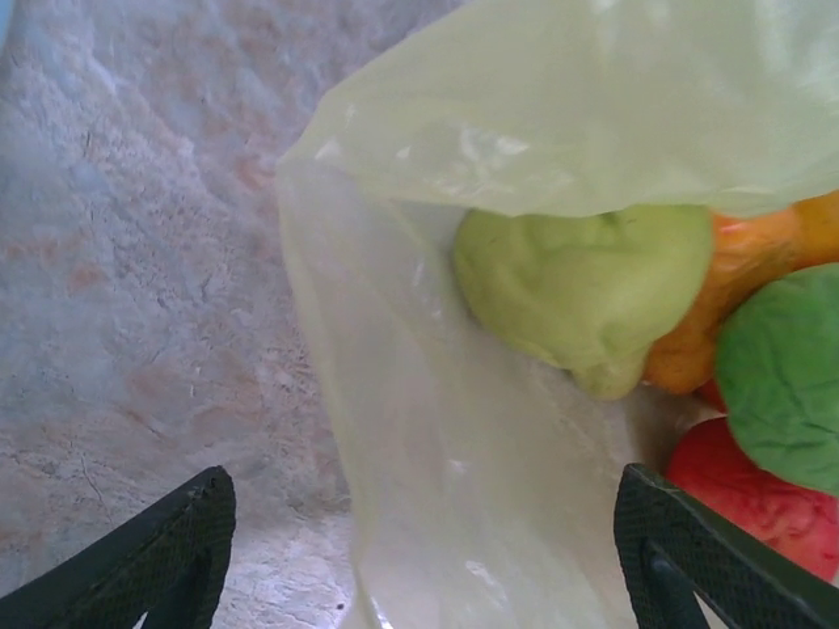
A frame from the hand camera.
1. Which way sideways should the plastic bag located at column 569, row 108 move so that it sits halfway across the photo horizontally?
left
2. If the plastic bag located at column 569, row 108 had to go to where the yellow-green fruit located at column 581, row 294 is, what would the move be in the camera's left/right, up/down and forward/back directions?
right 0.017 meters, down 0.028 meters, forward 0.047 meters
